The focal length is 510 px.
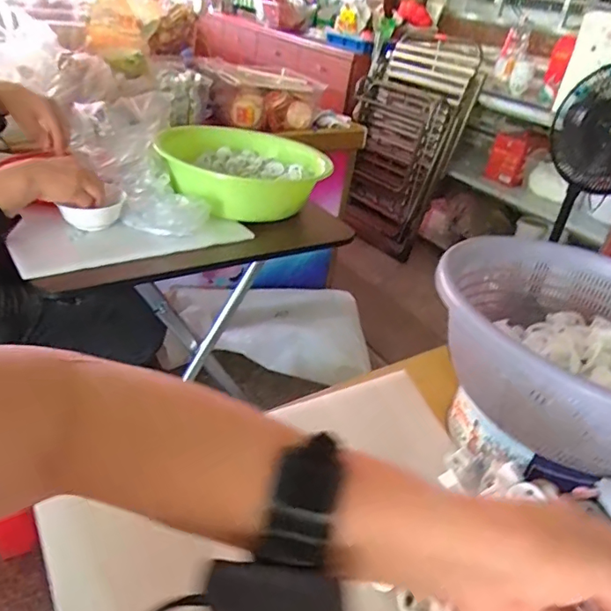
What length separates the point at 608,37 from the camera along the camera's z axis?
5.494ft

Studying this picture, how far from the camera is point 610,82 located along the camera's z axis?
4.187 feet

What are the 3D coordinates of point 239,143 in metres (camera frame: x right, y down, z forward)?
(-0.152, -0.370, 1.162)

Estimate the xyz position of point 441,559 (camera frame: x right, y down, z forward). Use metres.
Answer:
(0.065, 0.121, 0.243)

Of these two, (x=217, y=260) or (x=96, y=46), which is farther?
(x=96, y=46)

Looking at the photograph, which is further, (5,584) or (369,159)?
(369,159)

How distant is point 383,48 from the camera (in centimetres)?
252.3

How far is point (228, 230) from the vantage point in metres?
0.924

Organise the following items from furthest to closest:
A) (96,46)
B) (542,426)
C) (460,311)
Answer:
(96,46) > (460,311) > (542,426)

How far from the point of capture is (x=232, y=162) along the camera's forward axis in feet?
3.546

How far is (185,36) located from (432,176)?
118.1 centimetres

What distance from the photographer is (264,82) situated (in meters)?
1.529

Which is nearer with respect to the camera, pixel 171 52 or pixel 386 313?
pixel 171 52

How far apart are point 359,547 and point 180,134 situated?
101.1 cm

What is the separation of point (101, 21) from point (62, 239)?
870 millimetres

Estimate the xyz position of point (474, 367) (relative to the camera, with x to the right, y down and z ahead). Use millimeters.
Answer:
(151, 56, 457)

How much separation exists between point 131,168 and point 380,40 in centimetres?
209.5

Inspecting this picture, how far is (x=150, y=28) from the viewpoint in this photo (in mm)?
1508

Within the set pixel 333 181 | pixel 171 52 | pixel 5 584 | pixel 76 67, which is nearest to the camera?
pixel 5 584

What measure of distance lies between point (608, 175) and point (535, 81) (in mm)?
1080

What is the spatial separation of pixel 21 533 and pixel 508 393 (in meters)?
1.129

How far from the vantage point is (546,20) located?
241.4 centimetres

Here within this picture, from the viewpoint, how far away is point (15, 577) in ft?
3.478
